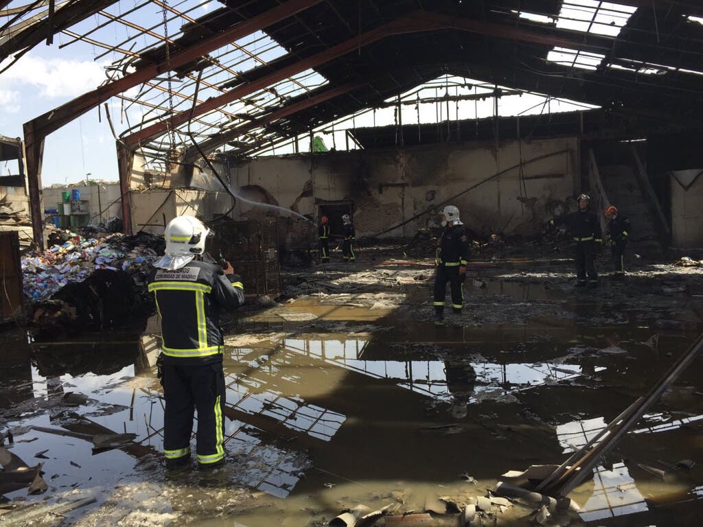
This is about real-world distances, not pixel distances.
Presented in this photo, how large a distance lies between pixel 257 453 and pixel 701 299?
8.74 meters

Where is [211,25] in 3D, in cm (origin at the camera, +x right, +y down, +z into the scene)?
(-340, -580, 1259)

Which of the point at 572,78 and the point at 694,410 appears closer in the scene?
the point at 694,410

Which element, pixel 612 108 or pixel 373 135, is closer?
pixel 612 108

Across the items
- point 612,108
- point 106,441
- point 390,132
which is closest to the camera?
point 106,441

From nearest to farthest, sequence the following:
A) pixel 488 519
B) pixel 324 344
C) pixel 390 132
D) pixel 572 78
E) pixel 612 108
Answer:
pixel 488 519, pixel 324 344, pixel 572 78, pixel 612 108, pixel 390 132

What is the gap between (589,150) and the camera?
20.5 m

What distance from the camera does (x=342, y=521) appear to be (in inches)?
117

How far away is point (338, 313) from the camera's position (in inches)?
369

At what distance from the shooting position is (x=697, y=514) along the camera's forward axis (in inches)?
115

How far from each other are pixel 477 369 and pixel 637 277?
27.0 feet

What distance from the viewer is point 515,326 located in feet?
25.5

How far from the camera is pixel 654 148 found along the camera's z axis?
20.5 m

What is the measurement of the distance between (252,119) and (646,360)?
1777 cm

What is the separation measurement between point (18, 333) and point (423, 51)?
1509cm

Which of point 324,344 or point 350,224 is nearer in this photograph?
point 324,344

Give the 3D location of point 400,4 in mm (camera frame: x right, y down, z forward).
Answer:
(1362, -7190, 14375)

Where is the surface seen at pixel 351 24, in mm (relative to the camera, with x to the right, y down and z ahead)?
(-10, -6811, 14750)

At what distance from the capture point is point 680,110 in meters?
17.7

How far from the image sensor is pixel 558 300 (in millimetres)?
9734

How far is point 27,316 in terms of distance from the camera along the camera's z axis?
9.38 m

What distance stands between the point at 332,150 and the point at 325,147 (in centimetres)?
48

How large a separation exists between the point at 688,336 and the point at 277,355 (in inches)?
212
